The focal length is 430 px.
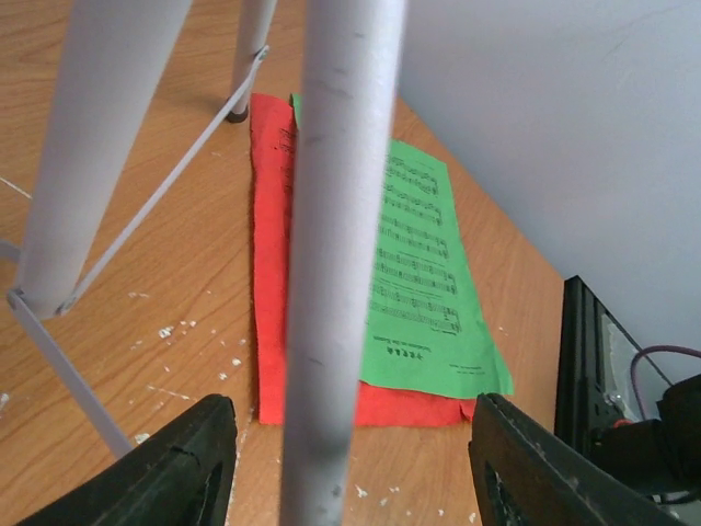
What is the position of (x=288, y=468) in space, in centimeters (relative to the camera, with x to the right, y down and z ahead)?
(-1.0, 3.7, 7.6)

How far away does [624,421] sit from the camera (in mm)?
483

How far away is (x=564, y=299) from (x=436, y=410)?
38.6cm

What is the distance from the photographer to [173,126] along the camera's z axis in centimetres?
31.5

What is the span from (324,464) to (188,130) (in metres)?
0.305

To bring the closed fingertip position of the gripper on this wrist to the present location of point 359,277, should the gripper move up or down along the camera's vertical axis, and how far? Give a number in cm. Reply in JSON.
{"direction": "up", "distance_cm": 3.3}

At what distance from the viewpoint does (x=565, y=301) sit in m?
0.615

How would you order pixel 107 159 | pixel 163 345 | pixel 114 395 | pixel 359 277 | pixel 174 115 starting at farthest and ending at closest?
pixel 174 115 > pixel 163 345 > pixel 114 395 > pixel 107 159 > pixel 359 277

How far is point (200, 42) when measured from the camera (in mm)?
386

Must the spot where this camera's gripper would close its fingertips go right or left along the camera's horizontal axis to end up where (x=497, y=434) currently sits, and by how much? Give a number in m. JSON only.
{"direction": "right", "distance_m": 0.026}

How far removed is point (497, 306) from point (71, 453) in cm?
41.0

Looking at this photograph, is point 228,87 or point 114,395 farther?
point 228,87

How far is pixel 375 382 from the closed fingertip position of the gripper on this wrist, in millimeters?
216

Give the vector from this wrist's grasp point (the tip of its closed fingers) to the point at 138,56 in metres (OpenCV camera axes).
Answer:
(-0.050, -0.083, 0.004)

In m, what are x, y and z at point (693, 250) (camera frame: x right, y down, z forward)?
(0.475, -0.019, 0.580)

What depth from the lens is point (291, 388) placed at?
7.3 centimetres

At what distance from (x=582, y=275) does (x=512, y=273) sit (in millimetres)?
201

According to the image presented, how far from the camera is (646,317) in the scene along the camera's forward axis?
0.652 m

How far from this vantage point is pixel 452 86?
1.984 ft

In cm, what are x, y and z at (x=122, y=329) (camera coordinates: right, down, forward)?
(-11.7, 3.4, 22.2)

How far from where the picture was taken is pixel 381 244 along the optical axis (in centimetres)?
39.8

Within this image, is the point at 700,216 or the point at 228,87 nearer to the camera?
the point at 228,87

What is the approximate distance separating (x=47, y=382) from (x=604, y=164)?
64.3 centimetres

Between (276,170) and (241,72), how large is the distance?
0.082 meters

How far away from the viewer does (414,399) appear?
321mm

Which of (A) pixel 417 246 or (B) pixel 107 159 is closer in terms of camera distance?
(B) pixel 107 159

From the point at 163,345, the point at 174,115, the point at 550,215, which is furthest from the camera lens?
the point at 550,215
